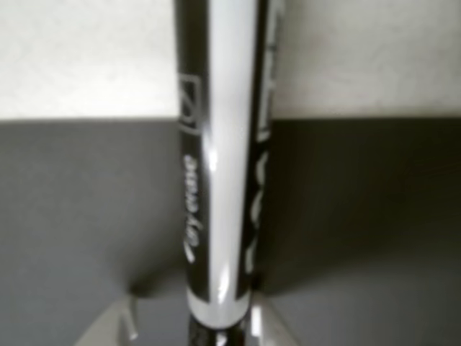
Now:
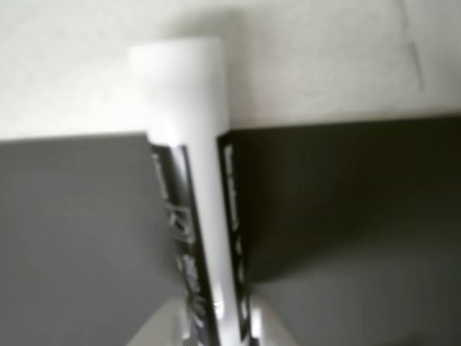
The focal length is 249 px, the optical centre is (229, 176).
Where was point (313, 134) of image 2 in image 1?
[347, 129]
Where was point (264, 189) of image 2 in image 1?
[286, 187]
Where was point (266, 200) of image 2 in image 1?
[288, 199]
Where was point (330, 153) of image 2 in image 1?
[364, 151]
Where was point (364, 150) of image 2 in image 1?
[401, 149]
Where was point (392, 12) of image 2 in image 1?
out of view
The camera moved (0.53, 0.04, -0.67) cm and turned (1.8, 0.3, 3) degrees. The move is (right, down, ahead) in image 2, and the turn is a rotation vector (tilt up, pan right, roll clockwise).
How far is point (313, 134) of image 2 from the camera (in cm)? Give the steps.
Same point in image 1: (347, 129)
Lens distortion: small
Without the rotation = (347, 129) rotated by (-1.8, -0.3, -3) degrees = (342, 131)
Parallax in x = 342 - 313 = 29 px
Pixels from centre = 342 - 229 = 113 px
Depth = (focal length · move right - pixels from centre · move ahead) / parallax = (249 · 0.53 - 113 · (-0.67)) / 29 = (131.97 - (-75.71)) / 29 = 207.68 / 29 = 7.2 cm
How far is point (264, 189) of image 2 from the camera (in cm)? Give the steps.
Same point in image 1: (286, 187)
Lens distortion: small
Without the rotation = (286, 187) rotated by (-1.8, -0.3, -3) degrees = (285, 192)
Parallax in x = 285 - 264 = 21 px
Pixels from centre = 285 - 229 = 56 px
Depth = (focal length · move right - pixels from centre · move ahead) / parallax = (249 · 0.53 - 56 · (-0.67)) / 21 = (131.97 - (-37.52)) / 21 = 169.49 / 21 = 8.1 cm
